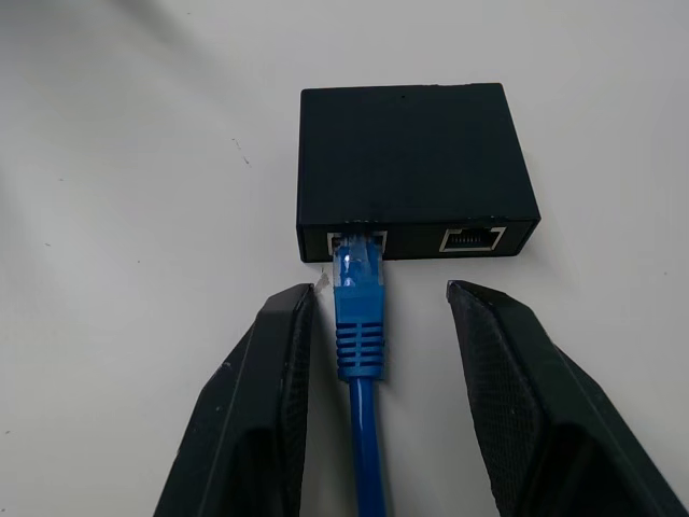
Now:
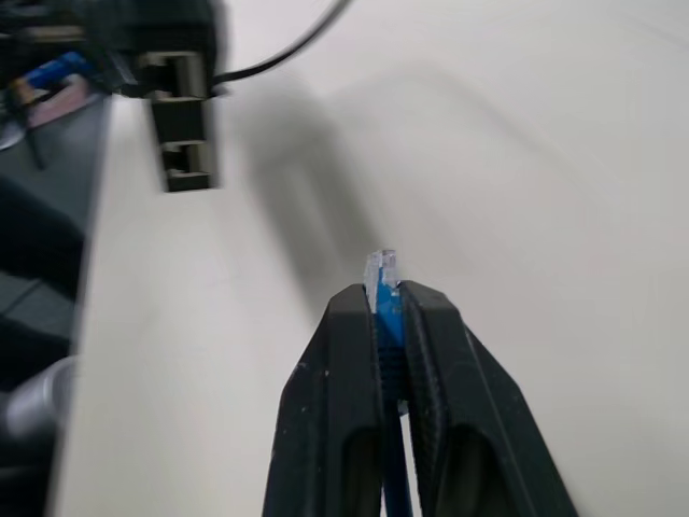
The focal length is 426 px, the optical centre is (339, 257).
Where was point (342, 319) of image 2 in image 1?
on the gripper
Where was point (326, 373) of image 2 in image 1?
on the gripper
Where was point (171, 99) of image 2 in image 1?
out of view
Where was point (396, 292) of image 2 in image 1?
on the gripper
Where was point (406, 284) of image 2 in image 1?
on the gripper
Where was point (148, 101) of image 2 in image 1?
out of view
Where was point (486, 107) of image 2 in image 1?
out of view
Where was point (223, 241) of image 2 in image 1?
out of view
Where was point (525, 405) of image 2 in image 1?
on the gripper
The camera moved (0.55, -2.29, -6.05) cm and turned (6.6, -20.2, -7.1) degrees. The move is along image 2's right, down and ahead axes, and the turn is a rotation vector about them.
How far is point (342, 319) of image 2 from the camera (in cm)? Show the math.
Same point in image 1: it moves with the camera, so can't triangulate
Depth ≈ 7.5 cm
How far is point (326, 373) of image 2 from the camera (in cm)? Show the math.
Same point in image 1: it moves with the camera, so can't triangulate
Depth ≈ 6.5 cm
